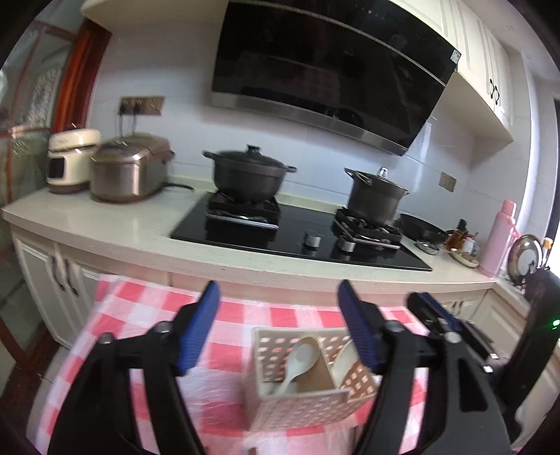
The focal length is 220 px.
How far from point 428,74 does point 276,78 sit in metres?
0.63

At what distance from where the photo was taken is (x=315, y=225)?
74.8 cm

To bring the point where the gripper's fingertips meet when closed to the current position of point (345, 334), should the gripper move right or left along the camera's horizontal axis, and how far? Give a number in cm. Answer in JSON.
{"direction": "right", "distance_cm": 8.2}

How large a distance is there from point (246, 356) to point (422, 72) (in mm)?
1076

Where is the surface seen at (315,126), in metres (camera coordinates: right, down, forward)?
(0.164, -0.467, 0.888)

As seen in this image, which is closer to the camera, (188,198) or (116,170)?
(116,170)

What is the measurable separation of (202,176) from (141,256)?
0.62 metres

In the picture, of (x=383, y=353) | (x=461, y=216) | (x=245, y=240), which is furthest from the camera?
(x=461, y=216)

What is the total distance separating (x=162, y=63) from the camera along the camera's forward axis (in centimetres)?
67.0

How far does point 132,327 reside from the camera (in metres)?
0.30

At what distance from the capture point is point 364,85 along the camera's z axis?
64.6cm

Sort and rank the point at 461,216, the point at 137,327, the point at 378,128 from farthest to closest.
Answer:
the point at 461,216, the point at 378,128, the point at 137,327

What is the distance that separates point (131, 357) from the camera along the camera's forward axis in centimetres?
6.1

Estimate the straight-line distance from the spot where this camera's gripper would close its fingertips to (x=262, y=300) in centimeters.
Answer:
35.8

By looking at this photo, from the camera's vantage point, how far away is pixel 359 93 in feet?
2.22

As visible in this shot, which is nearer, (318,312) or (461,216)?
(318,312)

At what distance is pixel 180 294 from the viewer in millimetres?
423

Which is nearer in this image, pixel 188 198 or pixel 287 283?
pixel 287 283

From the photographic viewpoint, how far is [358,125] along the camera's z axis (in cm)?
79.2

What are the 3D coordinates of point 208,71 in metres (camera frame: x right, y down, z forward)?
(-0.316, -0.704, 0.730)

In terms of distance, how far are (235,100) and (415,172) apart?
1008 millimetres

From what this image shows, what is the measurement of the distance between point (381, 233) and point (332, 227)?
0.18m

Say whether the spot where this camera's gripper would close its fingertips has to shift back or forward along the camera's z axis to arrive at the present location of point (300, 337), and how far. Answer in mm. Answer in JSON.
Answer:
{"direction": "forward", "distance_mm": 89}

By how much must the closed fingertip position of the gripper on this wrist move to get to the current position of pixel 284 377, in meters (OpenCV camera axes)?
(0.008, 0.172, 0.122)

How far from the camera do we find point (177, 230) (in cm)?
47.8

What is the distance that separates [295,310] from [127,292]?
0.38 m

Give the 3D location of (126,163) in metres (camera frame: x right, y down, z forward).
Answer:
(-0.452, -0.198, 0.502)
